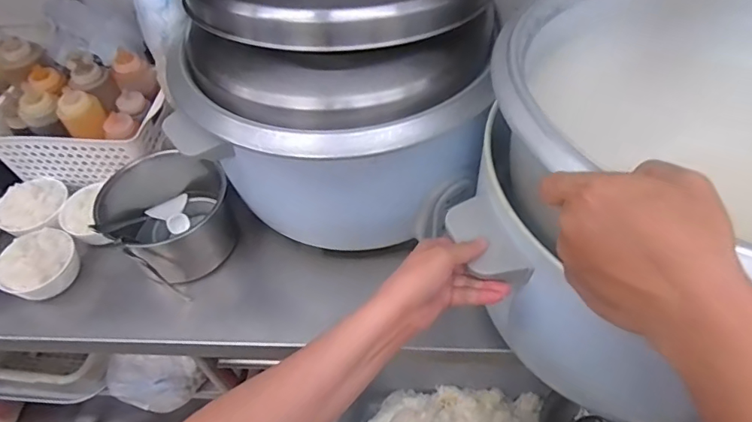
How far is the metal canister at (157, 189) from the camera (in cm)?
72.5
